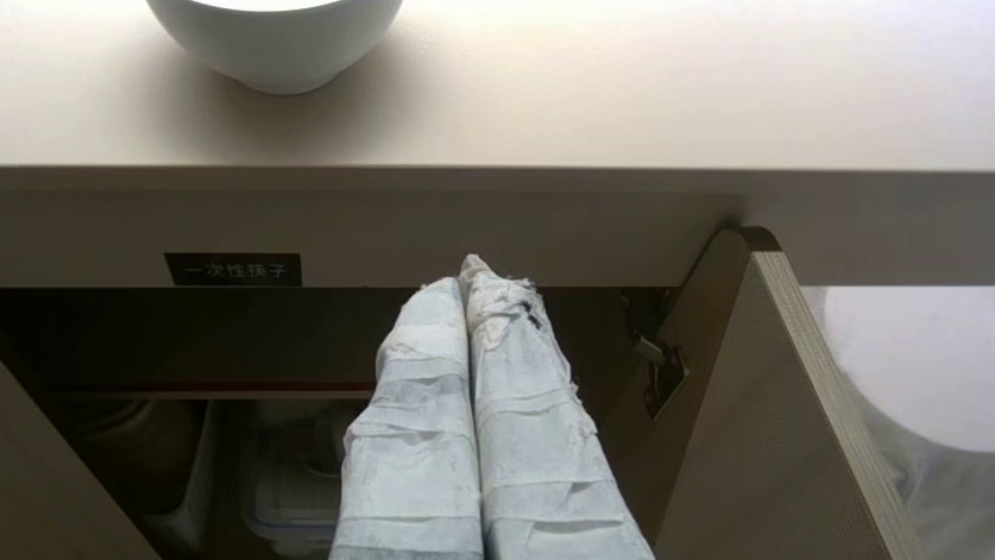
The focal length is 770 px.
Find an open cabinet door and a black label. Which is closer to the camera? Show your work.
Open cabinet door: at (817, 502), depth ≈ 33.4 cm
Black label: at (232, 269), depth ≈ 40.8 cm
Comparison: 33.4 < 40.8
Answer: open cabinet door
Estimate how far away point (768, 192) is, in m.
0.35
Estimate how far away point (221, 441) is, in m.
1.08
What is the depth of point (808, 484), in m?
0.34
